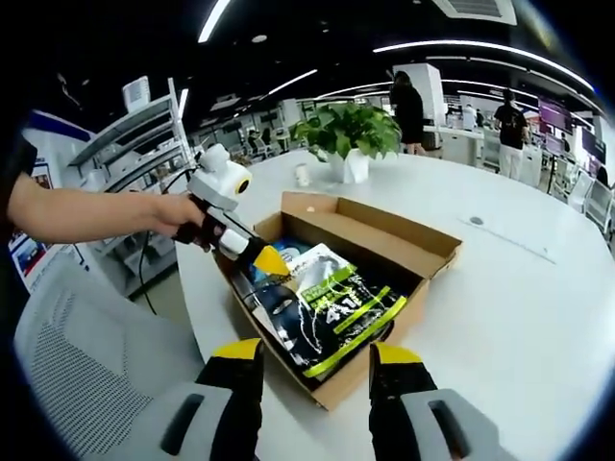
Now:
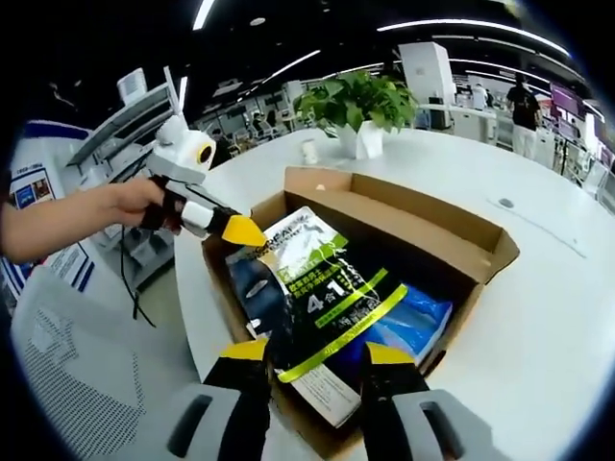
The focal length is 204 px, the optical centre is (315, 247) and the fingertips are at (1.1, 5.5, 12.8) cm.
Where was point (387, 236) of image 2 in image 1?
[366, 251]
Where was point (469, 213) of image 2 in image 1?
[434, 230]
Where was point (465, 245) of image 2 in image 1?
[431, 257]
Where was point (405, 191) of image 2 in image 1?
[383, 213]
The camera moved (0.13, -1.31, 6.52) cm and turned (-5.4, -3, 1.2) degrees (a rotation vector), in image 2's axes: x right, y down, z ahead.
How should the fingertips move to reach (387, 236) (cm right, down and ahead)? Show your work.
In image 1: (366, 251)
Lens distortion: too large to triangulate
Depth ≈ 17.7 cm
Right of the camera ≈ 6.6 cm
Down from the camera ≈ -1.0 cm
From the fingertips = (right, down, depth) - fingertips = (6.6, -1.0, 17.7) - (1.1, 5.5, 12.8) = (5.5, -6.5, 4.9) cm
Between the fingers? no
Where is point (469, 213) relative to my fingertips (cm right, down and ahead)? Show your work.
In image 1: (434, 230)
Lens distortion: too large to triangulate
Depth ≈ 22.3 cm
Right of the camera ≈ 21.6 cm
Down from the camera ≈ -4.8 cm
From the fingertips = (right, down, depth) - fingertips = (21.6, -4.8, 22.3) - (1.1, 5.5, 12.8) = (20.5, -10.3, 9.5) cm
Between the fingers? no
